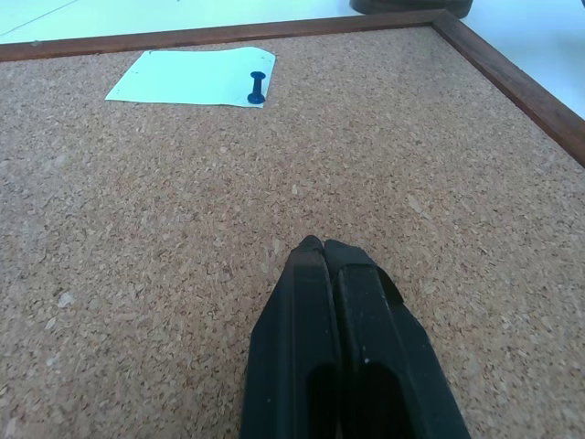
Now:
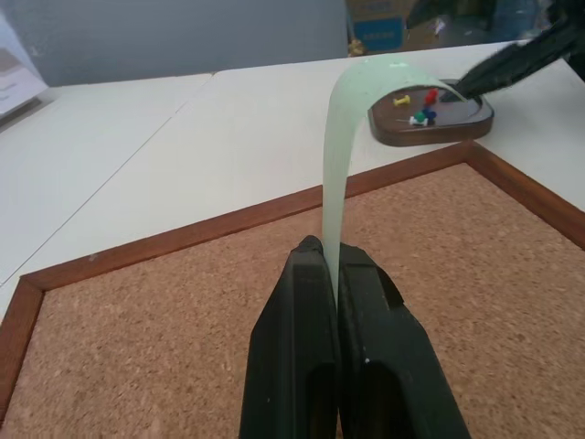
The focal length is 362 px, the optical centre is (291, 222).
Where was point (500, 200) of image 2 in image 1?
[448, 55]
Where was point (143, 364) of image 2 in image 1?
[63, 120]
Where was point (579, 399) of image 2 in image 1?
[447, 183]
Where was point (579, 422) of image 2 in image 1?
[438, 195]
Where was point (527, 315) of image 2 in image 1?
[431, 129]
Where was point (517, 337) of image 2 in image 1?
[415, 142]
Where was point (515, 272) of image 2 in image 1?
[435, 102]
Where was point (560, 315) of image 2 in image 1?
[460, 133]
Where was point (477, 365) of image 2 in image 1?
[369, 153]
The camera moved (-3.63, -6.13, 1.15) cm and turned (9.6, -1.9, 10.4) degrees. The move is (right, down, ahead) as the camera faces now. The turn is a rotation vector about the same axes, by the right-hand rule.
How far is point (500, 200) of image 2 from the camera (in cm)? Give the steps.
In image 1: (448, 55)
Lens distortion: small
Without the rotation = (448, 55) rotated by (-9.6, 1.9, -10.4) degrees = (426, 97)
Shift in y = 97 - 200 = -103 px
Pixels from centre = 97 - 222 = -125 px
Depth = (focal length * move down - pixels from centre * move ahead) / shift = (362 * (-6.13) - (-125) * 1.15) / (-103) = (-2219.06 - (-143.75)) / (-103) = -2075.31 / (-103) = 20.1 cm
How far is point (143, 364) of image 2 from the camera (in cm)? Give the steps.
In image 1: (63, 120)
Lens distortion: small
Without the rotation = (63, 120) rotated by (-9.6, 1.9, -10.4) degrees = (76, 224)
Shift in y = 224 - 364 = -140 px
Pixels from centre = 224 - 222 = 2 px
Depth = (focal length * move down - pixels from centre * move ahead) / shift = (362 * (-6.13) - 2 * 1.15) / (-140) = (-2219.06 - 2.3) / (-140) = -2221.36 / (-140) = 15.9 cm
